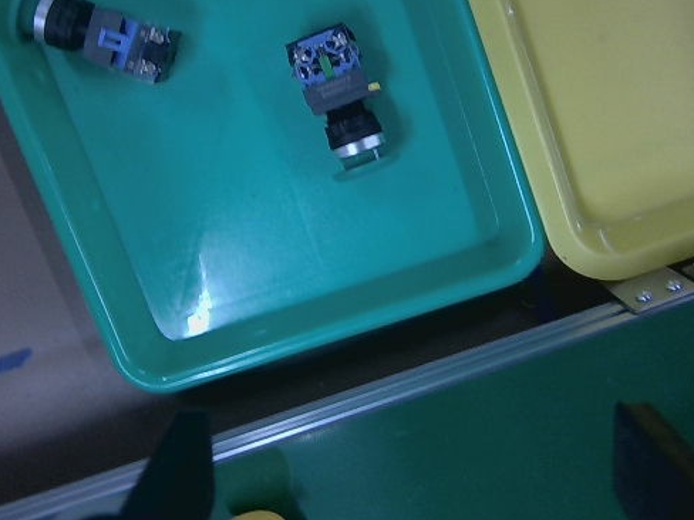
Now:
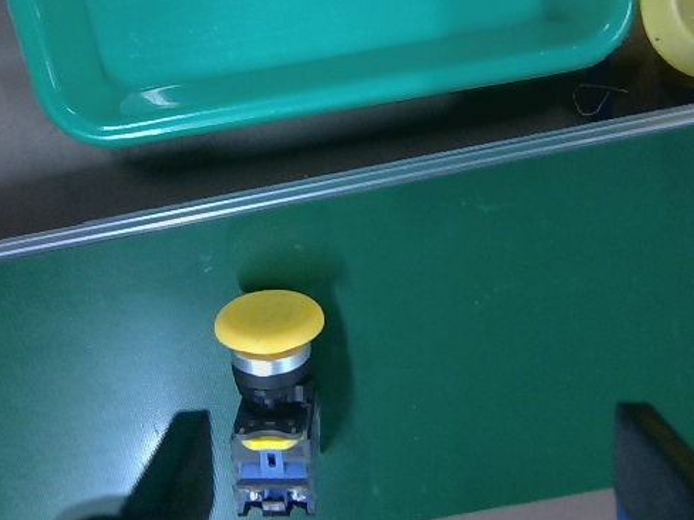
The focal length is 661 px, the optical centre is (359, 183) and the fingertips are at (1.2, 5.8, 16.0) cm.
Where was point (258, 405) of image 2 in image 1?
out of view
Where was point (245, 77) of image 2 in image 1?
[263, 320]
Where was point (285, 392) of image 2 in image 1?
out of view
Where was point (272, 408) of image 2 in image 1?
out of view
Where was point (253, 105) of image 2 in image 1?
[272, 346]
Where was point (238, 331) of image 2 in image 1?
out of view
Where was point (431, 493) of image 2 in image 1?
out of view
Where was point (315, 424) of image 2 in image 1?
out of view
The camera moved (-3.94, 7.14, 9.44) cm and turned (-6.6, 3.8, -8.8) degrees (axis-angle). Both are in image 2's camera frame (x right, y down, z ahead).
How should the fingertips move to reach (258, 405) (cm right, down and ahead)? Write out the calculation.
Match in image 1: out of view, so can't triangulate
Estimated depth: about 23.8 cm
Right of the camera = (x - centre x) * depth / focal length = (258 - 359) * 23.8 / 661 = -3.6 cm
Down from the camera = (y - centre y) * depth / focal length = (405 - 183) * 23.8 / 661 = 8.0 cm
From the fingertips = (right, down, depth) - fingertips = (-3.6, 8.0, 23.8) - (1.2, 5.8, 16.0) = (-4.8, 2.2, 7.8) cm
If I closed now, would that point be between the fingertips? no
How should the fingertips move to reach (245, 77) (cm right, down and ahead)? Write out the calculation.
Match in image 1: (263, 320)
Lens distortion: small
Without the rotation = (263, 320) rotated by (6.6, -3.8, 8.8) degrees = (206, 224)
Shift in y = 224 - 77 = 147 px
Pixels from centre = 224 - 183 = 41 px
Depth = (focal length * move down - pixels from centre * move ahead) / shift = (661 * 7.14 - 41 * 9.44) / 147 = (4719.54 - 387.04) / 147 = 4332.5 / 147 = 29.5 cm
Right of the camera = (x - centre x) * depth / focal length = (245 - 359) * 29.5 / 661 = -5.1 cm
Down from the camera = (y - centre y) * depth / focal length = (77 - 183) * 29.5 / 661 = -4.7 cm
From the fingertips = (right, down, depth) - fingertips = (-5.1, -4.7, 29.5) - (1.2, 5.8, 16.0) = (-6.3, -10.5, 13.5) cm
If I closed now, would that point be between the fingertips? no
